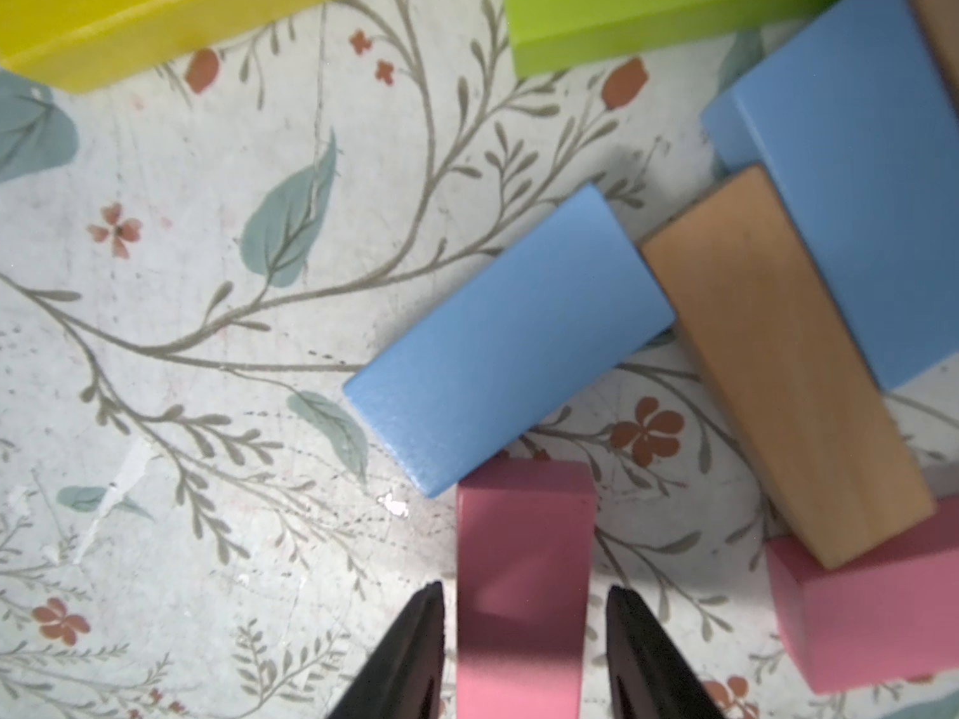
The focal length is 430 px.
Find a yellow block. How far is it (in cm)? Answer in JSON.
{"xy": [73, 42], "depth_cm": 7.4}
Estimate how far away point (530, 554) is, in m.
0.090
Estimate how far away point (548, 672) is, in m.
0.096
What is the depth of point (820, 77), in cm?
7.0
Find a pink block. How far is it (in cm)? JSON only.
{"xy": [525, 505], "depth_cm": 8.8}
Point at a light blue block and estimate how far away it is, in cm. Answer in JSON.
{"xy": [843, 113], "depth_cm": 7.1}
